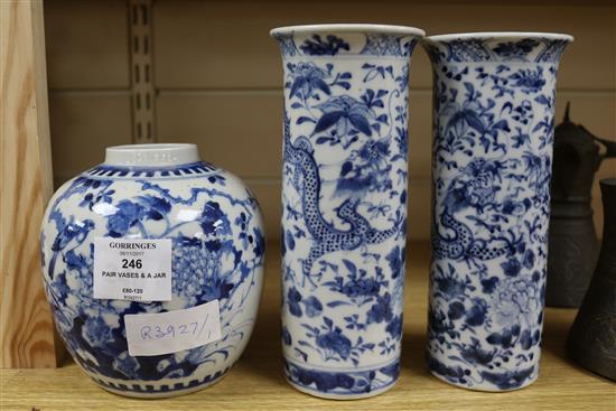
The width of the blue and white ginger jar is 14.5 cm.
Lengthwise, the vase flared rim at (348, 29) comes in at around 9.9 cm.
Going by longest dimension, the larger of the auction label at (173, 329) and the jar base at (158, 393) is the jar base.
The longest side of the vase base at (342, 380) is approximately 7.5 cm.
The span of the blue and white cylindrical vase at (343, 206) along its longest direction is 24.7 cm.
